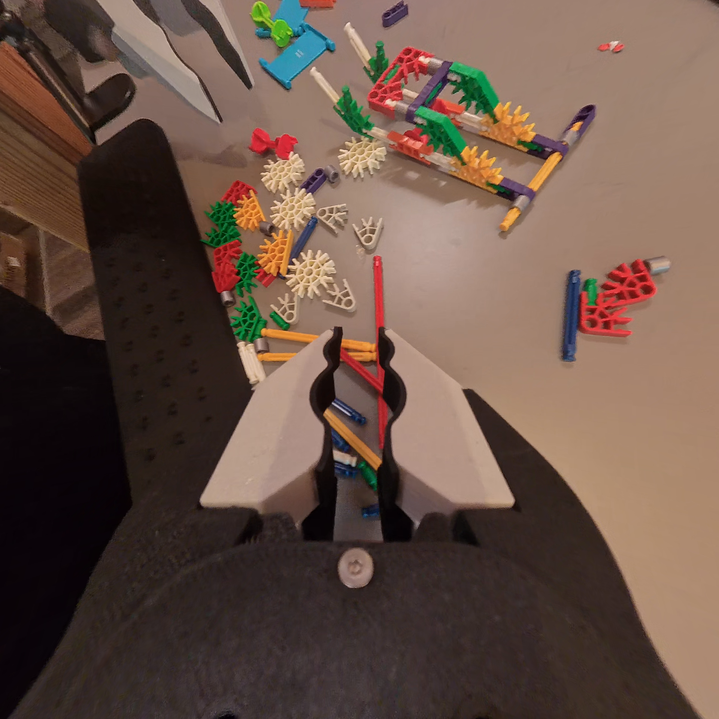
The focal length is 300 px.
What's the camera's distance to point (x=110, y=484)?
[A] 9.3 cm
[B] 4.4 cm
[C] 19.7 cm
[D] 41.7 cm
C
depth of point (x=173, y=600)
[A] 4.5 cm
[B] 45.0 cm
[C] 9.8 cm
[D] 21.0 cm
A
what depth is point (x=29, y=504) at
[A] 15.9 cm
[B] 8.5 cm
A
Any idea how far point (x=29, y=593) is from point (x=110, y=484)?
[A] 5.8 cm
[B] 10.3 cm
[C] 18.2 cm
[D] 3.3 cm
A
